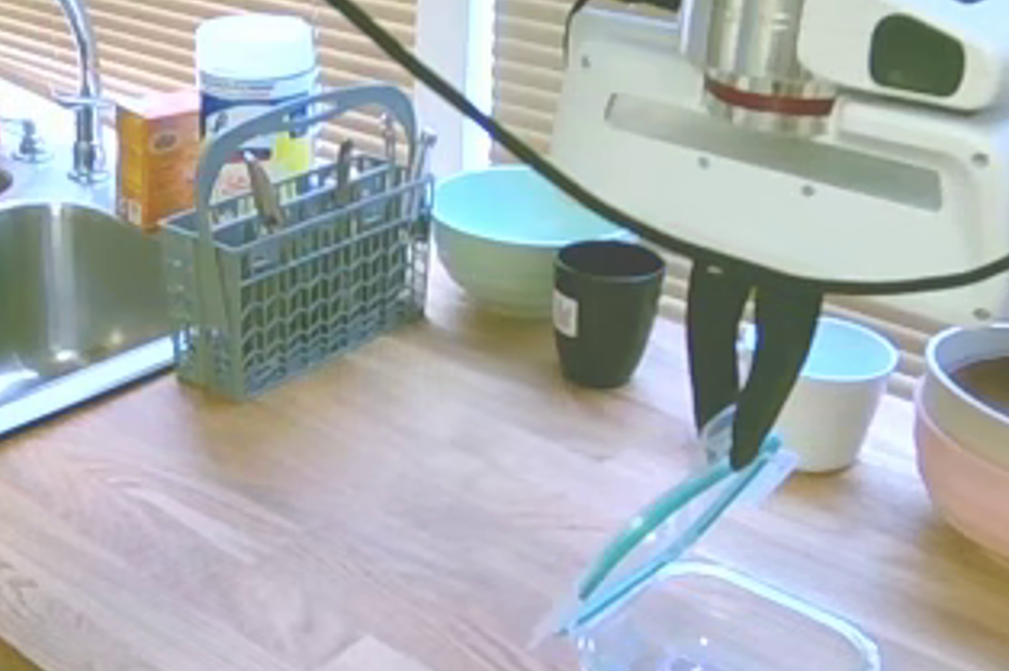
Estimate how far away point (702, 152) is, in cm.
48.6
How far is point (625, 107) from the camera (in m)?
0.508
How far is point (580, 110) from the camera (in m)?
0.522
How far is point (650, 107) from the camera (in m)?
0.499
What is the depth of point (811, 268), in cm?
47.1
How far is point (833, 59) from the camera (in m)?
0.414
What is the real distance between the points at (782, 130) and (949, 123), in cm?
6.7
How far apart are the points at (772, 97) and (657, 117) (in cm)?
6.3
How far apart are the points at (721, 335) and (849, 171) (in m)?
0.093
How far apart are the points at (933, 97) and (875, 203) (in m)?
0.045
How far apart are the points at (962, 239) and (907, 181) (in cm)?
2.7
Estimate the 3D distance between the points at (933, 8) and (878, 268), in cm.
9.3
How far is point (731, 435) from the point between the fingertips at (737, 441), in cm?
1.5
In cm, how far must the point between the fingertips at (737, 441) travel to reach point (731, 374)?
3.7
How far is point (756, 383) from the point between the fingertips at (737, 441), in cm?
4.0
